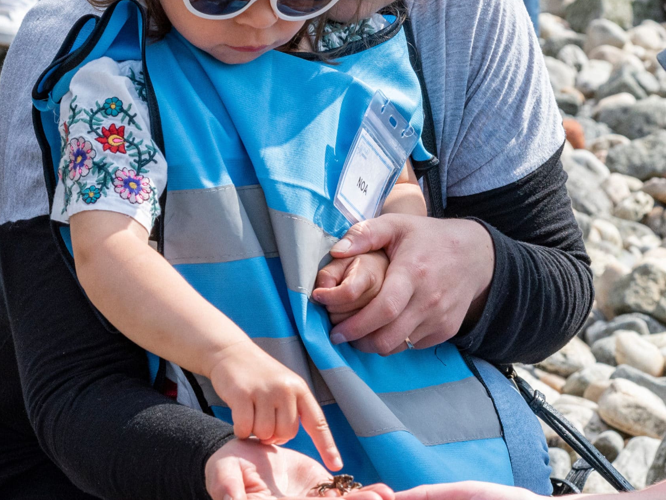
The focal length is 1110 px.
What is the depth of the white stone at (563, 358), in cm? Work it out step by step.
Endpoints: (544, 370), (583, 341)
Physical span ~ 14.4 cm
Apparent span = sqrt((583 - 544)**2 + (370 - 341)**2) = 49 px
Depth = focal length * physical span / apparent span = 1110 * 14.4 / 49 = 326.2 cm
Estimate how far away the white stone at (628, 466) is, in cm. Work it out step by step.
Endpoints: (599, 493), (659, 439)
Physical span ~ 20.4 cm
Apparent span = sqrt((659 - 599)**2 + (493 - 439)**2) = 81 px
Depth = focal length * physical span / apparent span = 1110 * 20.4 / 81 = 279.6 cm
